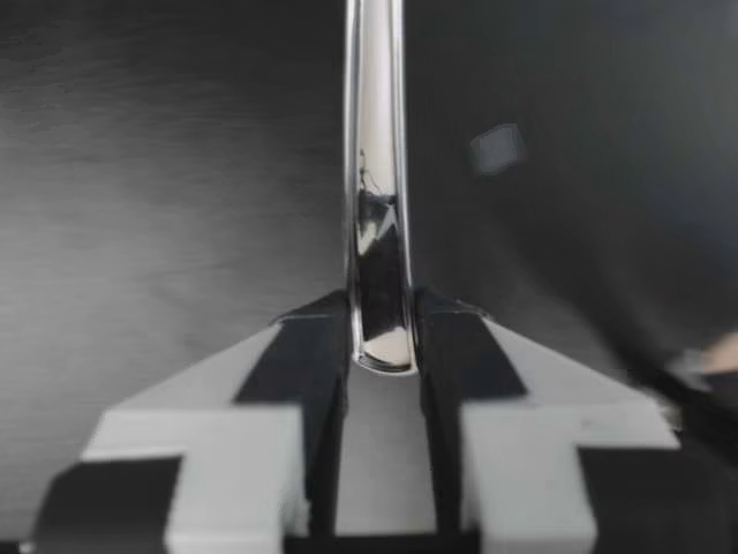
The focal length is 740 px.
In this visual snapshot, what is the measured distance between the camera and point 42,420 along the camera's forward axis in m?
0.27

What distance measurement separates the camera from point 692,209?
38.3 centimetres

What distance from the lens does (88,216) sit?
246 mm

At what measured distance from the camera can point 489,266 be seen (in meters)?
0.34

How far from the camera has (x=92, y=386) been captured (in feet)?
0.90

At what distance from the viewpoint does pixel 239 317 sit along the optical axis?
0.957 ft

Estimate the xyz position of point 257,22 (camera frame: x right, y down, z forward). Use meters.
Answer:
(-0.045, -0.085, 0.248)

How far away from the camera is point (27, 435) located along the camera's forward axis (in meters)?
0.27

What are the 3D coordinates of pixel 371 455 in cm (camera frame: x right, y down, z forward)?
(-1.0, 8.6, 34.8)

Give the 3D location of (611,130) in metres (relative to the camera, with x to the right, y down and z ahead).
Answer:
(0.100, -0.065, 0.336)

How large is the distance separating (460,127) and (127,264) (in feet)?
0.46

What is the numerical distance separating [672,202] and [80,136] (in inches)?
11.01

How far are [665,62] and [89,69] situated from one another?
0.815 ft

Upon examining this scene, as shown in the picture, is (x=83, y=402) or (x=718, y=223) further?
(x=718, y=223)

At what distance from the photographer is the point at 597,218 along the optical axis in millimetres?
354

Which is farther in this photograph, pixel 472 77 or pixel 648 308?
pixel 648 308

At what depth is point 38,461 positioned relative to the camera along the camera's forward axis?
0.28 meters

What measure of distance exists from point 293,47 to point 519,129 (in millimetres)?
106

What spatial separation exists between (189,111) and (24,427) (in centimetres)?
13.0

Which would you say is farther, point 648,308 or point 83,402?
point 648,308
